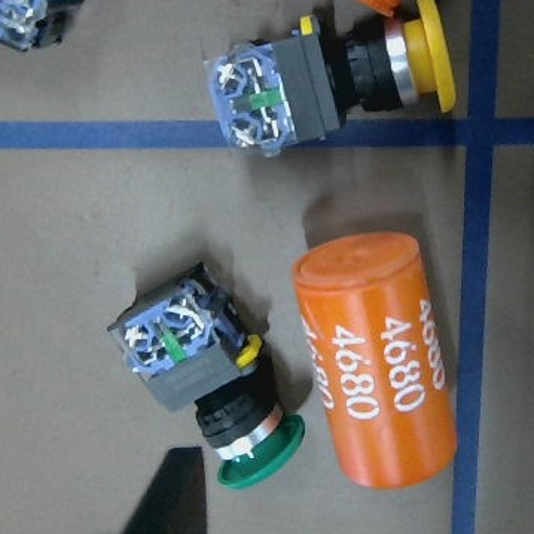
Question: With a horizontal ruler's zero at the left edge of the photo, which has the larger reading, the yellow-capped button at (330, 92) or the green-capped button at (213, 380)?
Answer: the yellow-capped button

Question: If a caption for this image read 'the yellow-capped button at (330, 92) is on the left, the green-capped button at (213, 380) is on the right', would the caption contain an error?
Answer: yes

